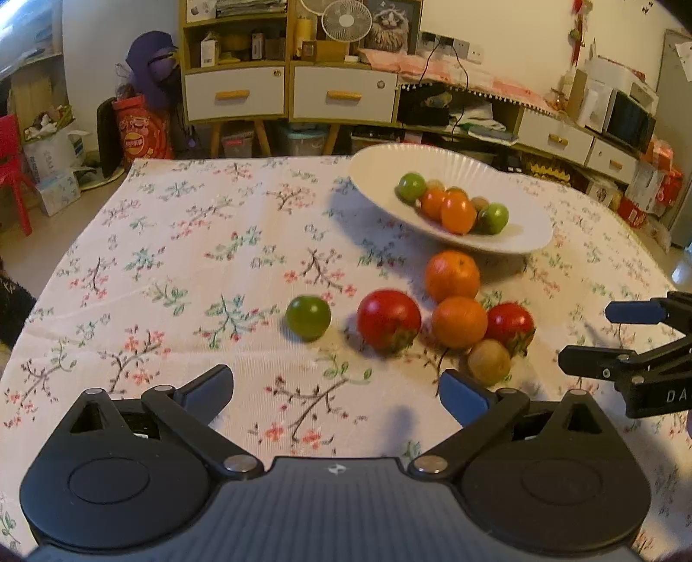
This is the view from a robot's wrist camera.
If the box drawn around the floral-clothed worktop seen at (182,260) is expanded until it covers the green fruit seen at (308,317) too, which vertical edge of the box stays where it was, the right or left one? left
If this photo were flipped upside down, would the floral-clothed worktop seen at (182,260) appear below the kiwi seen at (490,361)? yes
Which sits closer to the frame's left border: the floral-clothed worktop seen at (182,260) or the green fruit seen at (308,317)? the floral-clothed worktop
